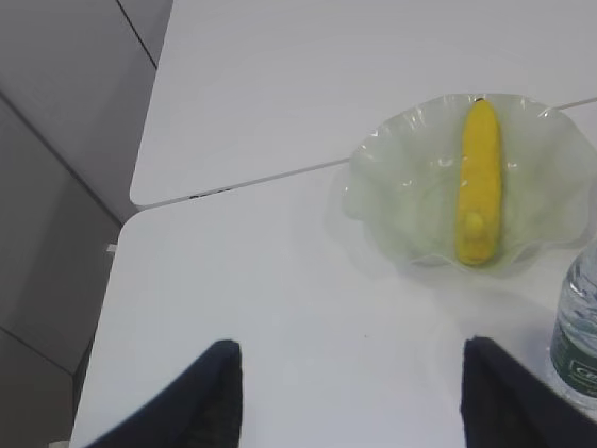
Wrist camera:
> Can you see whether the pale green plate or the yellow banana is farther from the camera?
the pale green plate
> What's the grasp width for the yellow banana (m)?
0.036 metres
